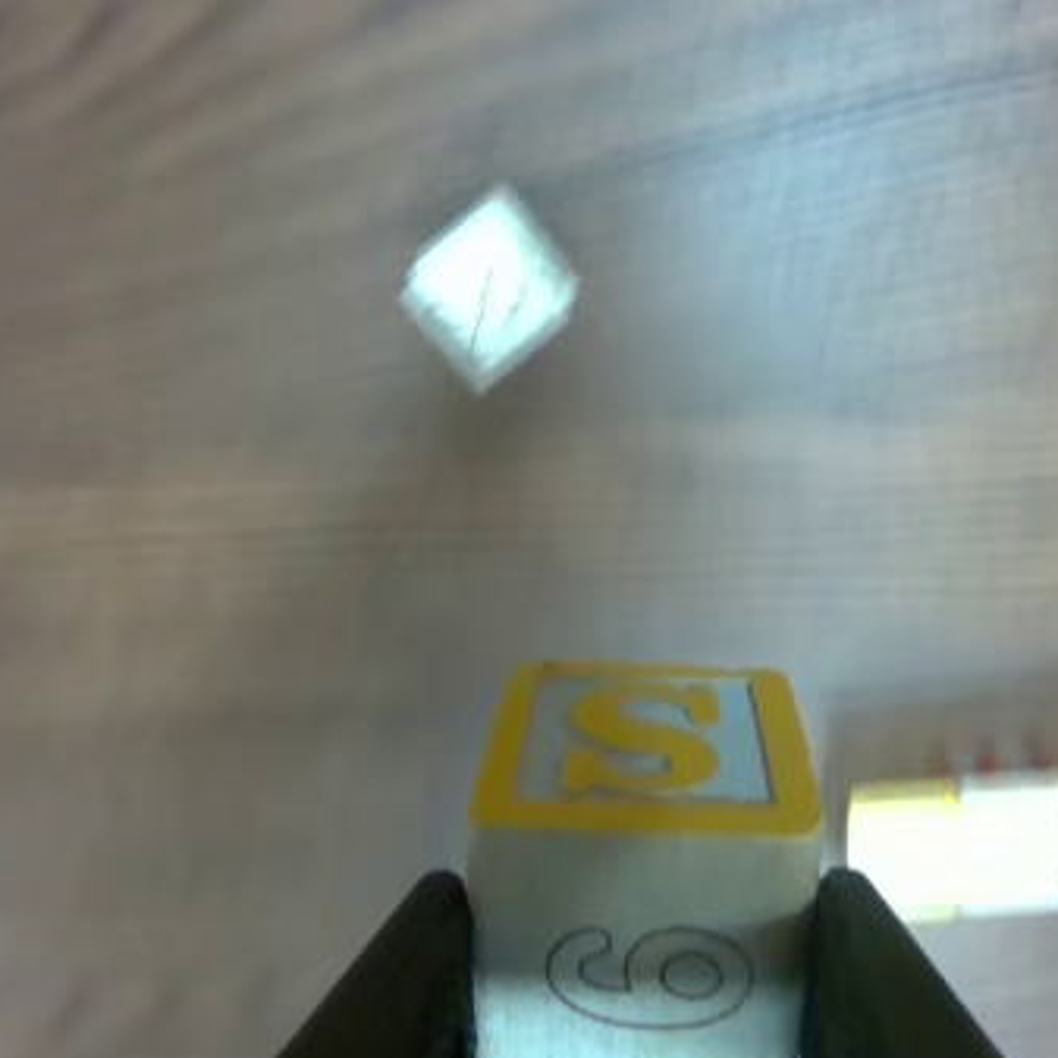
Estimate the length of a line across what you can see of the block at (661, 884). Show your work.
True span ≈ 2.9 cm
Edges: (468, 876), (813, 892)
Apparent span = √((813 - 468)² + (892 - 876)²) = 345 px
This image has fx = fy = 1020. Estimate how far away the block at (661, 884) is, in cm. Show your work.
Depth = focal length · true span / apparent span = 1020 · 2.9 / 345 = 8.6 cm
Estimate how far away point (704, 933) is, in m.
0.09
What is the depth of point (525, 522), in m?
0.29
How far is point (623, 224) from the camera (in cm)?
26.7
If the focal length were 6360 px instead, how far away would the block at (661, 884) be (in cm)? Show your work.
Depth = focal length · true span / apparent span = 6360 · 2.9 / 345 = 53.5 cm
